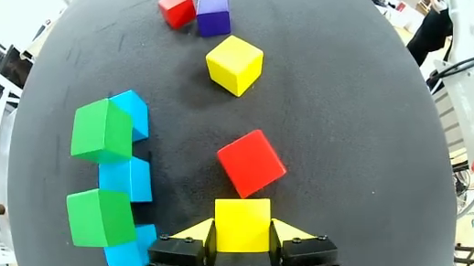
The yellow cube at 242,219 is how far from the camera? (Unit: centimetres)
roughly 10.0 centimetres
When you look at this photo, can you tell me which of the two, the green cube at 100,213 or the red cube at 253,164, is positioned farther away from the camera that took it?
the red cube
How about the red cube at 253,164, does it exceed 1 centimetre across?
yes
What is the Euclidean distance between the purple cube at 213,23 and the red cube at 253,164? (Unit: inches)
roughly 5.5 inches
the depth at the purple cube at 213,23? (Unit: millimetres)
roughly 153 millimetres
